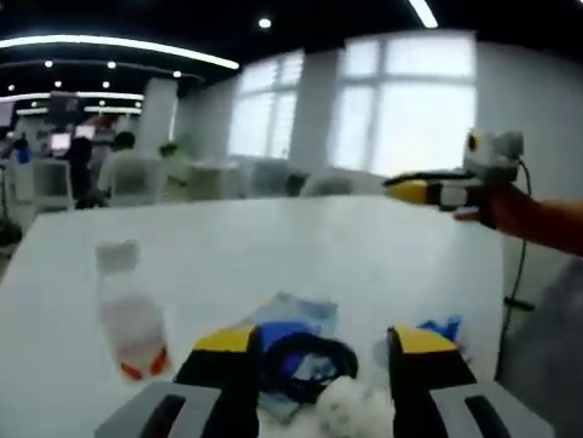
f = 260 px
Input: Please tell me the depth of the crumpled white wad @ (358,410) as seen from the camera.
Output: 16.1 cm
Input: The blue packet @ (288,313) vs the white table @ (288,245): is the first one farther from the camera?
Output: nope
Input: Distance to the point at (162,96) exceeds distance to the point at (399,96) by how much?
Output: 240.3 cm
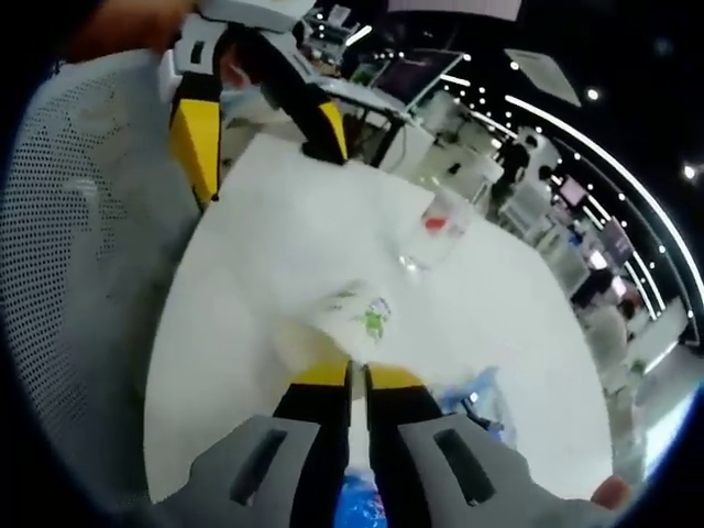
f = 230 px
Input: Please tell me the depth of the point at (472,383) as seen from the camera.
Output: 20.0 cm
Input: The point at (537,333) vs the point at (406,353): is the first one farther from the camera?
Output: yep
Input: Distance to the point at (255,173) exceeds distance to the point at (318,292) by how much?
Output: 8.8 cm
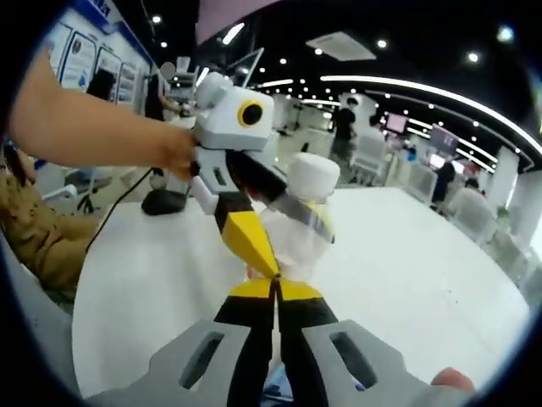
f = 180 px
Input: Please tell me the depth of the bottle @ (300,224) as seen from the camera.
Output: 11.8 cm
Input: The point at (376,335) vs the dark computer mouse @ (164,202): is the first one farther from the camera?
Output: nope
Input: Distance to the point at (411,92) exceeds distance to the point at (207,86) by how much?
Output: 290.5 cm
